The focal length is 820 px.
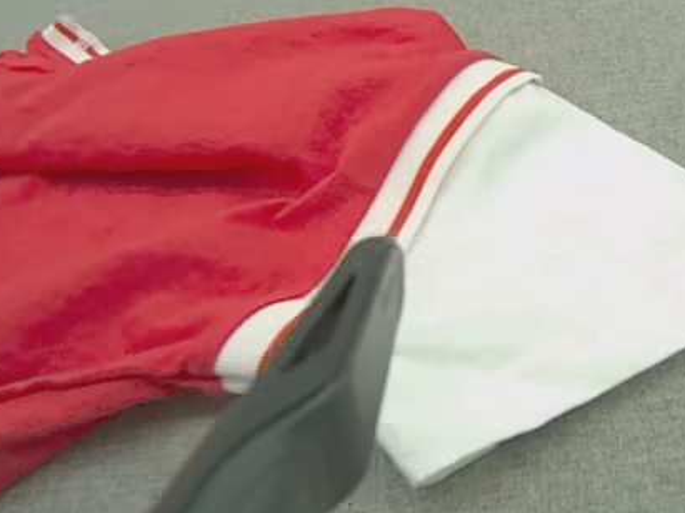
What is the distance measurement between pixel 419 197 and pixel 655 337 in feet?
0.28

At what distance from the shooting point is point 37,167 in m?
0.31

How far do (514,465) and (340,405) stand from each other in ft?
0.39

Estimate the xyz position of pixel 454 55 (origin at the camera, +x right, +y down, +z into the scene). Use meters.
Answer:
(0.037, -0.067, 0.270)

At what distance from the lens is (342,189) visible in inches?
10.17

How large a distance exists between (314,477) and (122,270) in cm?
17.7

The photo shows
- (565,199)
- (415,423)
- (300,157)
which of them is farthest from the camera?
(300,157)

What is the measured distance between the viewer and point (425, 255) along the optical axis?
0.24m

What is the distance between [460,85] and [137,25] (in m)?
0.23

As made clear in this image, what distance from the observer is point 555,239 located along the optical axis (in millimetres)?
236

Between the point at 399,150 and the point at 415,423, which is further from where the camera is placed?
the point at 399,150

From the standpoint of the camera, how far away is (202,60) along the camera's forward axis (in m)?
0.30

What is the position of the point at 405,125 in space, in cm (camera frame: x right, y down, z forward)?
(2.0, -4.1, 25.9)

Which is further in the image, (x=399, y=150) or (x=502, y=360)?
(x=399, y=150)

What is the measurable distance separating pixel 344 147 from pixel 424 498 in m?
0.12

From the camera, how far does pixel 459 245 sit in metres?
0.24

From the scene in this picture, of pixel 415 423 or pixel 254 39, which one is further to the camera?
pixel 254 39

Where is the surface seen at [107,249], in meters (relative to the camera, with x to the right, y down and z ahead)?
(-0.067, -0.003, 0.264)

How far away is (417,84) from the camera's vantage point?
262mm

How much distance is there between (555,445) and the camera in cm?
19.5

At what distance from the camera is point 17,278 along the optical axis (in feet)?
0.88

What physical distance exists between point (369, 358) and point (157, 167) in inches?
8.33

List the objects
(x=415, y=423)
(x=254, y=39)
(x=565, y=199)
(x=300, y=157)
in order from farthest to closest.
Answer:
(x=254, y=39)
(x=300, y=157)
(x=565, y=199)
(x=415, y=423)
